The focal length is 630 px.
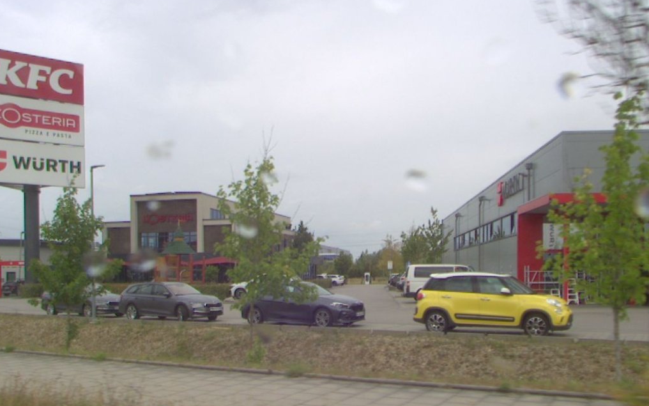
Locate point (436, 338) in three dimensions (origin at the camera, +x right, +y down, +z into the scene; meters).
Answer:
(2.99, 3.48, 16.54)

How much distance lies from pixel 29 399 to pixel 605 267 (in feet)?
29.5

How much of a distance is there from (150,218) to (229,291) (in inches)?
948

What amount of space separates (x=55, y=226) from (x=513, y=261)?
77.3 feet

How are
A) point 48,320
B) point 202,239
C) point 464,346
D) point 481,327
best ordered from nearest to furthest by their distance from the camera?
point 464,346 → point 481,327 → point 48,320 → point 202,239

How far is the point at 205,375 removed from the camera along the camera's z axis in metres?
8.78

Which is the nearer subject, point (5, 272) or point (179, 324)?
point (179, 324)

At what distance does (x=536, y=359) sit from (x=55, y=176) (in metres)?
48.6

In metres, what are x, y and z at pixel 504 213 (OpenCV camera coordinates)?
(10.08, 0.60, 35.46)

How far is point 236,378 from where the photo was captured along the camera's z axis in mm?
8541

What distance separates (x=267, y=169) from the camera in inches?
603

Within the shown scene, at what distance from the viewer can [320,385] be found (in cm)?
781

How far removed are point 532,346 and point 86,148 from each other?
161 ft

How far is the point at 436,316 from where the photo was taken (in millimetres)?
17146

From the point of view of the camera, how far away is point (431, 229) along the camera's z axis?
4134 centimetres

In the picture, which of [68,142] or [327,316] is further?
[68,142]

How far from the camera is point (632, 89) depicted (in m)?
2.69

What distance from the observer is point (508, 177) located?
34.8 metres

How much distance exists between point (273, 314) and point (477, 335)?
22.8 ft

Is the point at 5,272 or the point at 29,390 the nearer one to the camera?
the point at 29,390

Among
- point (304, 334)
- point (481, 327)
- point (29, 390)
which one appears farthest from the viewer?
point (304, 334)

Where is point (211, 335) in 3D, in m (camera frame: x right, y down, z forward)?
(-3.62, 4.06, 19.65)

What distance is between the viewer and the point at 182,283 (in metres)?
49.2
